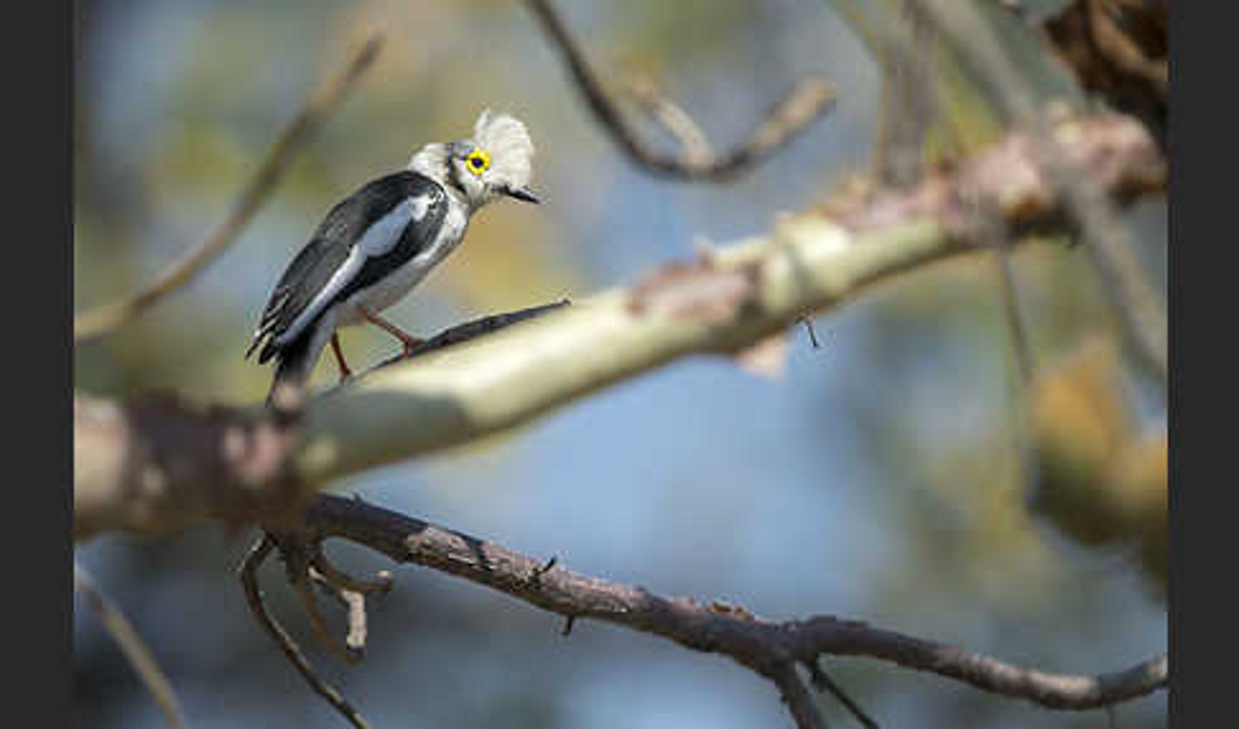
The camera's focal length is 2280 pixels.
Quick one: depth of the thin twig located at 712,618? Reply in plain English.
The image puts the thin twig located at 712,618 at a depth of 107.4 cm.

From the camera, how far is the bird located at 388,245? Reply in plain English.
The bird located at 388,245 is at a depth of 116.2 cm.

What's the camera depth reading for the point at 115,472? Reply in plain English.
The distance between the lens and the point at 115,472 is 73.6 cm.

Give the depth of the point at 845,261 relative to the camera. Reply in plain English.
The point at 845,261 appears at a camera distance of 78.1 cm.

Less than 140 cm between the lens and the point at 1115,156? Yes or no?
yes

How far from the camera would you say the point at 694,312 is? Reply in plain English.
Looking through the camera, the point at 694,312 is about 77.1 cm away.

